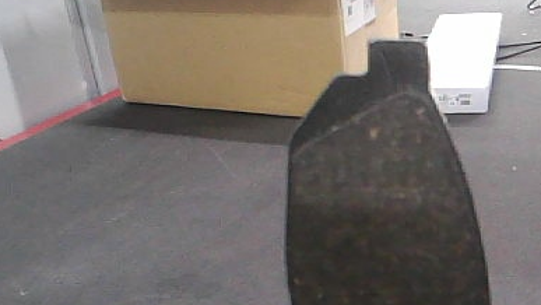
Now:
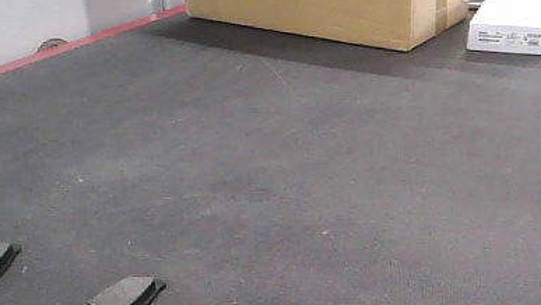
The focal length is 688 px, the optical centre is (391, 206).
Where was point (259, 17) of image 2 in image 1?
[195, 97]
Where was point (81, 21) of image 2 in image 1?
[15, 117]
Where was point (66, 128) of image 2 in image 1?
[4, 236]
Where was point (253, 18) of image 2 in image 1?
[190, 99]
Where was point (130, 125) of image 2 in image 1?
[71, 226]
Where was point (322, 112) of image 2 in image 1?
[264, 193]
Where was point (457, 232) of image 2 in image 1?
out of view
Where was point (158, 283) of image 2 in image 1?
out of view
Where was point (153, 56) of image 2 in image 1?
[90, 148]
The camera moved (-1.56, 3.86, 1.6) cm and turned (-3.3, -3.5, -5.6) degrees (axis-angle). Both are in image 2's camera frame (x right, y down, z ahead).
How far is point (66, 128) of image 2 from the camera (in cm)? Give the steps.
In image 1: (4, 236)
Lens distortion: small
With the camera's turn undone = (4, 236) rotated by (3.3, 3.5, 5.6) degrees = (58, 161)
Parallax in y = 161 − 128 = 33 px
Pixels from centre = 161 − 206 = -45 px
Depth = (focal length × move down − pixels from centre × move ahead) / parallax = (688 × 3.86 − (-45) × 1.6) / 33 = (2655.68 − (-72)) / 33 = 2727.68 / 33 = 82.7 cm
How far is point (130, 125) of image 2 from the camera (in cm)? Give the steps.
In image 1: (71, 226)
Lens distortion: small
With the camera's turn undone = (71, 226) rotated by (3.3, 3.5, 5.6) degrees = (122, 158)
Parallax in y = 158 − 125 = 33 px
Pixels from centre = 158 − 206 = -48 px
Depth = (focal length × move down − pixels from centre × move ahead) / parallax = (688 × 3.86 − (-48) × 1.6) / 33 = (2655.68 − (-76.8)) / 33 = 2732.48 / 33 = 82.8 cm
